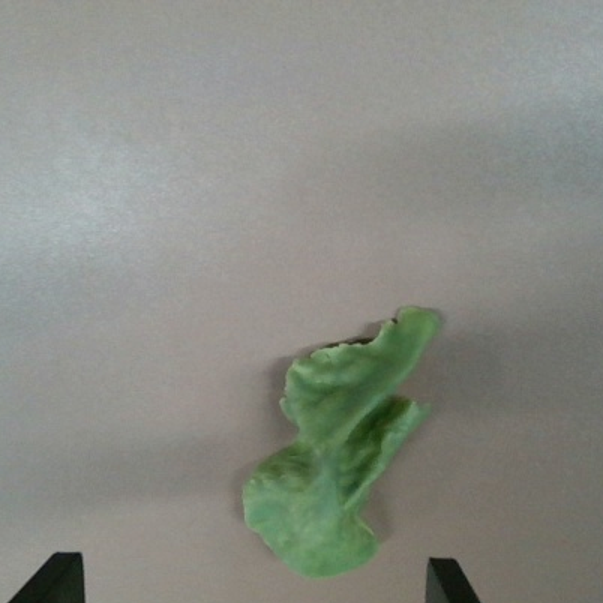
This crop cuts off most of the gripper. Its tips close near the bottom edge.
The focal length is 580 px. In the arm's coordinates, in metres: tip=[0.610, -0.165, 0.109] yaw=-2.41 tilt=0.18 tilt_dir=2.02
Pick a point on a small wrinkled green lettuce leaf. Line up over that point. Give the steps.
Small wrinkled green lettuce leaf: at (336, 467)
Going straight down, the gripper lands at: (282, 437)
Gap right in the image ≈ 0.025 m
Gap up in the image ≈ 0.001 m
Image right, in the arm's axes = (cos(yaw), sin(yaw)) = (cos(-2.41), sin(-2.41)) = (-0.744, -0.668)
Image up, in the arm's axes = (-sin(yaw), cos(yaw)) = (0.668, -0.744)
Move = gap right · image right + gap up · image up = 0.025 · (-0.744, -0.668) + 0.001 · (0.668, -0.744) = (-0.018, -0.017) m
Goal = tip + move = (0.610, -0.165) + (-0.018, -0.017) = (0.592, -0.182) m
Length of the move = √((-0.018)² + (-0.017)²) = 0.025 m
Lined up already (within 0.02 m)? 0.025 ≥ 0.02, so no
